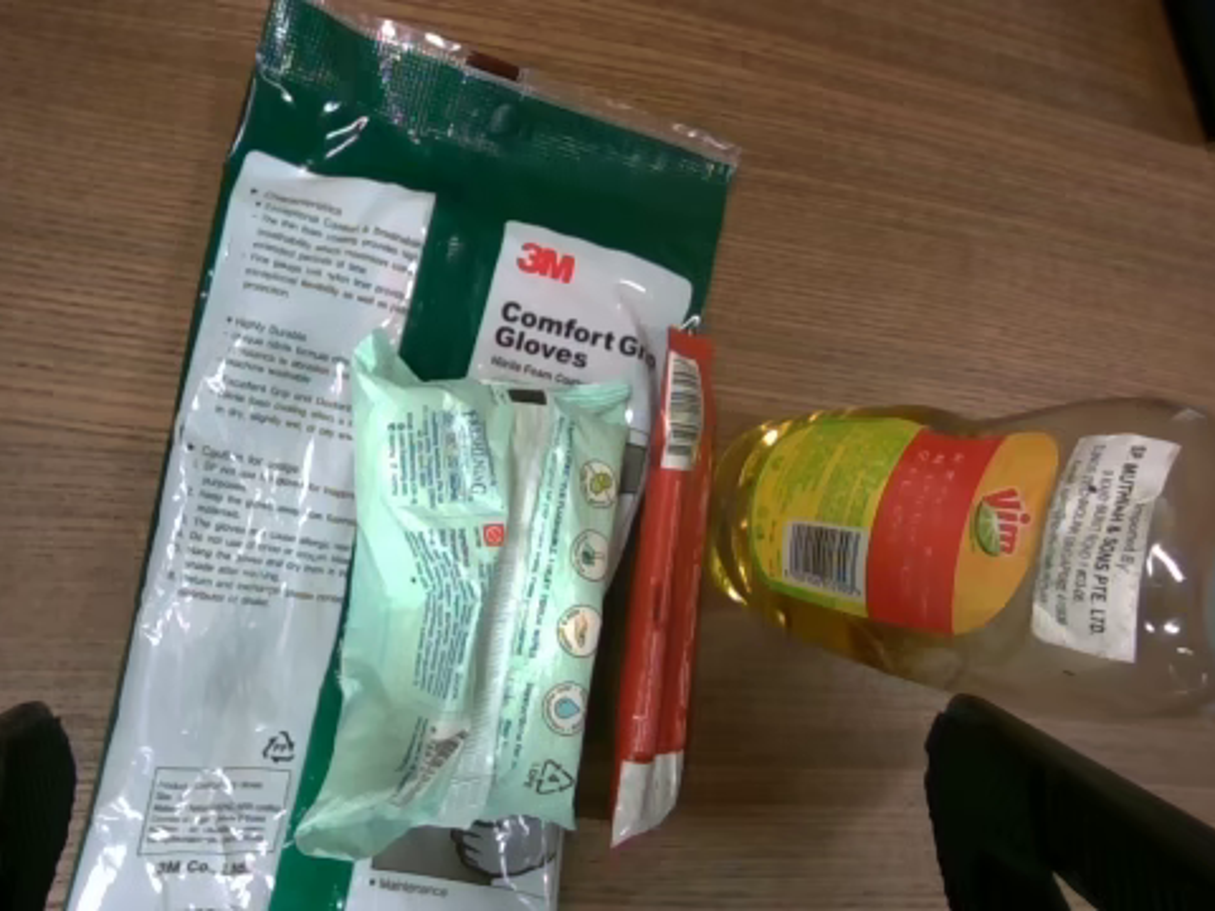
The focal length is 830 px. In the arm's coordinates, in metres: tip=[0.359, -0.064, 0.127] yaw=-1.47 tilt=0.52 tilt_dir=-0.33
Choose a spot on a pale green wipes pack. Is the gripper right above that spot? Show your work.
Pale green wipes pack: at (489, 456)
Going straight down, the gripper lands at: (398, 602)
Gap right in the image ≈ 0.021 m
Gap up in the image ≈ 0.035 m
Image right, in the arm's axes = (cos(yaw), sin(yaw)) = (cos(-1.47), sin(-1.47)) = (0.101, -0.995)
Image up, in the arm's axes = (-sin(yaw), cos(yaw)) = (0.995, 0.101)
Move = gap right × image right + gap up × image up = 0.021 × (0.101, -0.995) + 0.035 × (0.995, 0.101) = (0.037, -0.017) m
Target = tip + move = (0.359, -0.064) + (0.037, -0.017) = (0.396, -0.081) m
Length of the move = √(0.037² + (-0.017)²) = 0.041 m
Lined up (within 0.02 m)? 0.041 ≥ 0.02, so no
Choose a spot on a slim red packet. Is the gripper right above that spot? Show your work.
Slim red packet: at (659, 656)
Going straight down, the gripper lands at: (398, 602)
Gap right in the image ≈ 0.075 m
Gap up in the image ≈ -0.021 m
Image right, in the arm's axes = (cos(yaw), sin(yaw)) = (cos(-1.47), sin(-1.47)) = (0.101, -0.995)
Image up, in the arm's axes = (-sin(yaw), cos(yaw)) = (0.995, 0.101)
Move = gap right × image right + gap up × image up = 0.075 × (0.101, -0.995) + (-0.021) × (0.995, 0.101) = (-0.013, -0.077) m
Target = tip + move = (0.359, -0.064) + (-0.013, -0.077) = (0.346, -0.141) m
Length of the move = √((-0.013)² + (-0.077)²) = 0.078 m
Lined up (within 0.02 m)? 0.078 ≥ 0.02, so no
